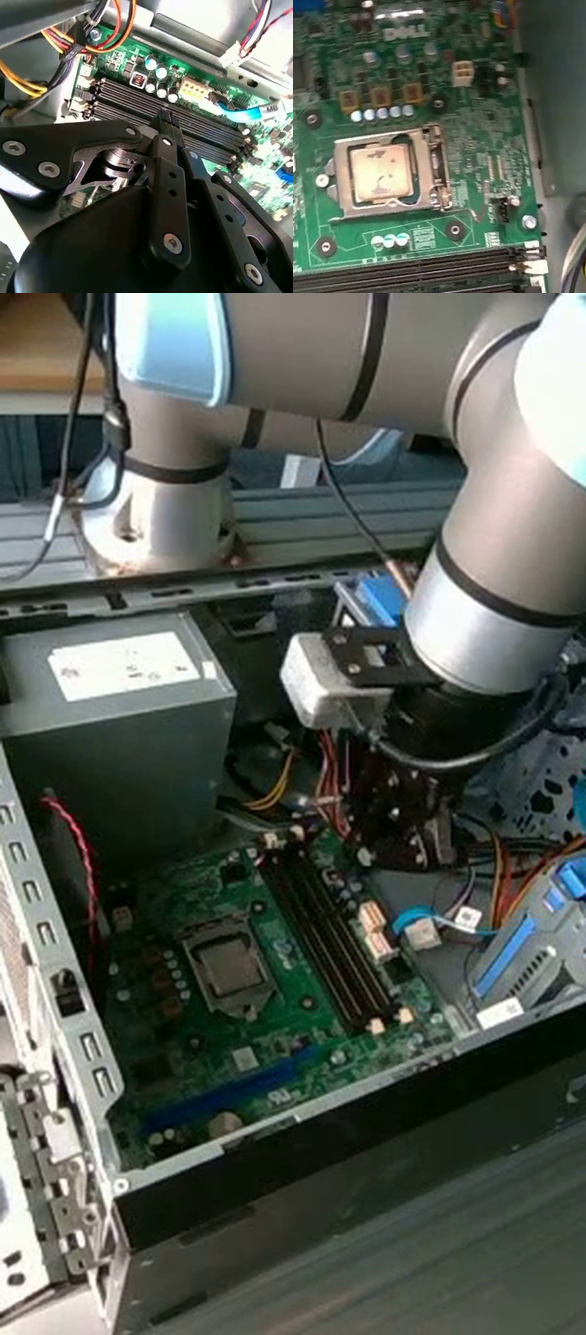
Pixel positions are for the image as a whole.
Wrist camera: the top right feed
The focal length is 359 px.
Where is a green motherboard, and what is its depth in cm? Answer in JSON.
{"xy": [432, 96], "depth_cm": 21.4}
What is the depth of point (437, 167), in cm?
20.5
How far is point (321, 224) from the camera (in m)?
0.21
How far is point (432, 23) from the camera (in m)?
0.22
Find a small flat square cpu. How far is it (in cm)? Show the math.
Pixel: (382, 171)
Endpoints: (351, 176), (410, 170)
Size in pixels = sqrt((410 - 351)^2 + (176 - 170)^2) = 59 px
Physical size: about 3.4 cm
Distance = focal length * physical size / size in pixels = 359 * 3.4 / 59 = 20.7 cm
